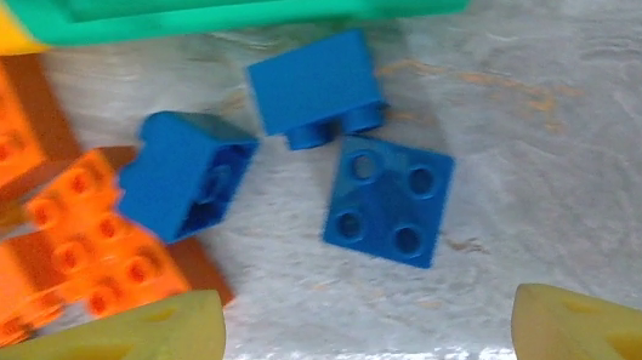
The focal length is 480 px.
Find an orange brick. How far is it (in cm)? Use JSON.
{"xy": [26, 143], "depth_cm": 14.8}
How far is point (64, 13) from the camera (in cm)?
12.3
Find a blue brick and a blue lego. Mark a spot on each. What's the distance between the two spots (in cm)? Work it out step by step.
Blue brick: at (317, 85), depth ≈ 12.1 cm
Blue lego: at (390, 194), depth ≈ 12.8 cm
Difference in the image plane ≈ 3.4 cm
Depth difference = 12.8 − 12.1 = 0.7 cm
Distance = √(difference in the image plane² + depth difference²) = √(3.4² + 0.7²) = 3.5 cm
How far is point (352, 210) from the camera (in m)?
0.127
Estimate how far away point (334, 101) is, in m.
0.120
